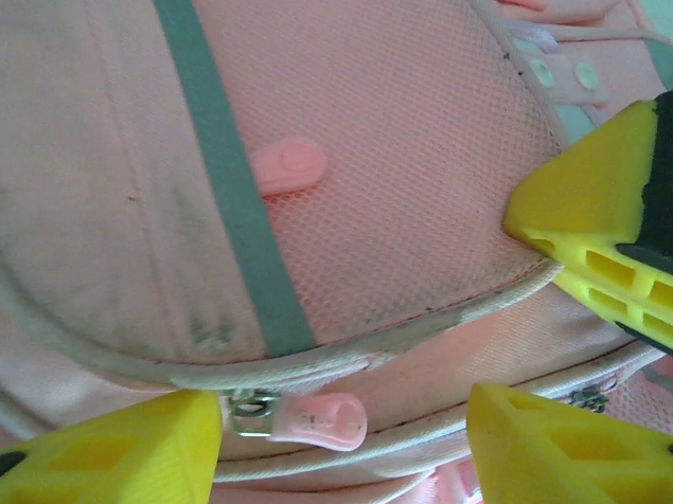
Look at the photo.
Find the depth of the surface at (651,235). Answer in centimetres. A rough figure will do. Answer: 7 centimetres
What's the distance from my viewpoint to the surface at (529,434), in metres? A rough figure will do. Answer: 0.07 metres
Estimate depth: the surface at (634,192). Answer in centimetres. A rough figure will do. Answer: 8 centimetres
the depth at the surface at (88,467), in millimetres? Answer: 68 millimetres
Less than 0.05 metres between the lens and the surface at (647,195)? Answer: nope
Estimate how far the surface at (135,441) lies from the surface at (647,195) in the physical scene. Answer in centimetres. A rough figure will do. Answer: 10 centimetres
